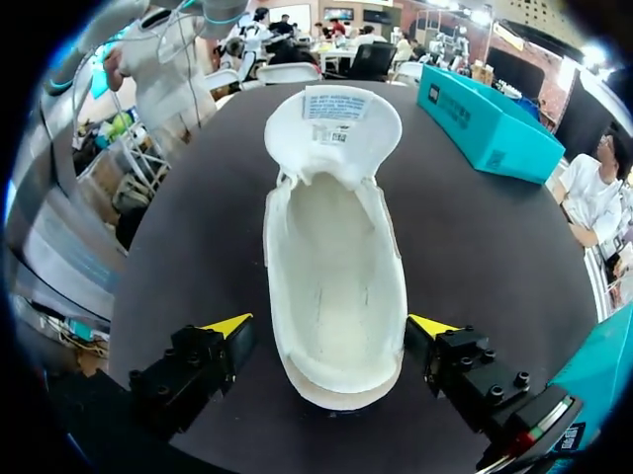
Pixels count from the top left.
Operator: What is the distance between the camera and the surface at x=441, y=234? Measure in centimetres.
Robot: 24.3 centimetres
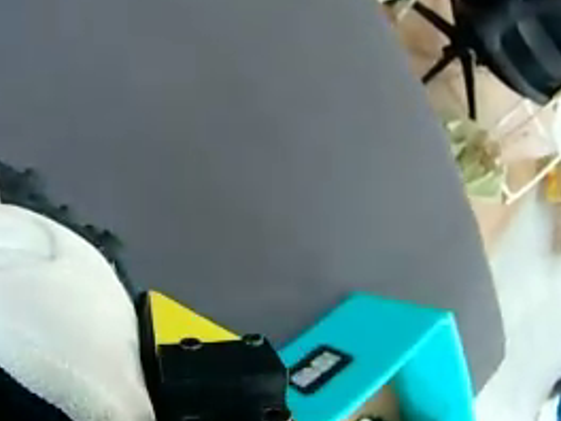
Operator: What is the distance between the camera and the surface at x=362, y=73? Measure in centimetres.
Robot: 51.3 centimetres
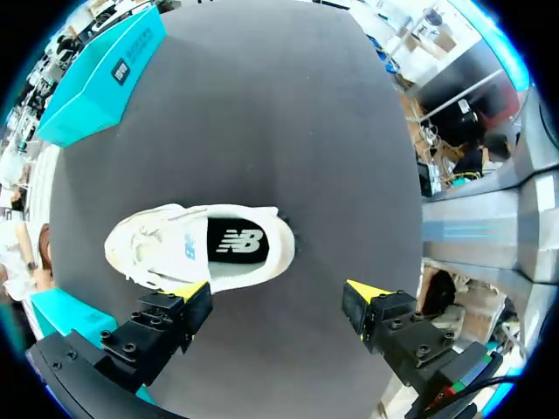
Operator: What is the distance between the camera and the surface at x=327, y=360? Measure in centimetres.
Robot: 26.1 centimetres
